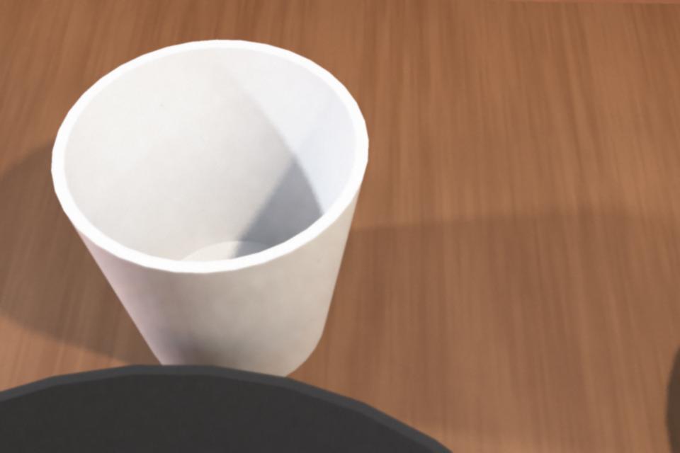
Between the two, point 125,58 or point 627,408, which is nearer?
point 627,408

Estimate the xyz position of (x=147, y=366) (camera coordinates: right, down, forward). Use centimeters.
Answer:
(-5.1, 3.7, 28.2)

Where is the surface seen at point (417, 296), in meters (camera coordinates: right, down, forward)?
(0.026, 0.023, 0.351)

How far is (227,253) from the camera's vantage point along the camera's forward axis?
0.36 metres

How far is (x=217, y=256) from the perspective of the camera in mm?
356

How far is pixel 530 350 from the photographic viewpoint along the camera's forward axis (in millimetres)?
337

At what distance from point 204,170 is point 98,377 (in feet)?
0.28

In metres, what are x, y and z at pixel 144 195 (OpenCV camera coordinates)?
(-0.060, -0.010, 0.329)

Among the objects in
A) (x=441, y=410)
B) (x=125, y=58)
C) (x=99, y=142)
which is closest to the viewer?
(x=99, y=142)

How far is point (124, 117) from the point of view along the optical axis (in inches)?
12.20

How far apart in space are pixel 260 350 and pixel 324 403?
0.04 metres

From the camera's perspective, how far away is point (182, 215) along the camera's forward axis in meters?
0.34

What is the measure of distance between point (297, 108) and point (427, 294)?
79mm

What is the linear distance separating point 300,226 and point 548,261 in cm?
8.5

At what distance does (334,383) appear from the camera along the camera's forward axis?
33.0 centimetres

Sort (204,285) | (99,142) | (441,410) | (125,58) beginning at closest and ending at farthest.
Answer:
(204,285) < (99,142) < (441,410) < (125,58)

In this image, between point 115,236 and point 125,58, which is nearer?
point 115,236

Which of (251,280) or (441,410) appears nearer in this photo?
(251,280)

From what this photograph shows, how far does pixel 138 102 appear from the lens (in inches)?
12.26

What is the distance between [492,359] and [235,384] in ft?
0.31

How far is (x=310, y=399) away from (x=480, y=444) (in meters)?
0.07

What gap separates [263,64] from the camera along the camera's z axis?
311mm

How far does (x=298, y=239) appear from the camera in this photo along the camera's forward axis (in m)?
0.27
